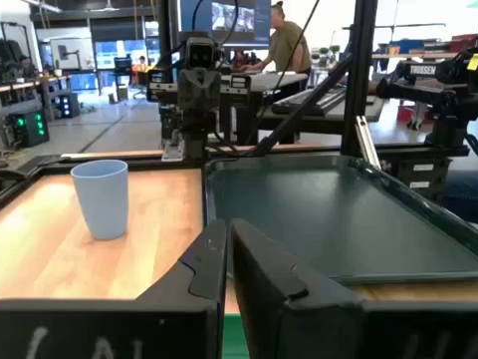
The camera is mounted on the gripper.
The span of the blue cup from edge to edge is 6.7 centimeters.
The overall length of the blue cup works out to 11.6 centimeters.
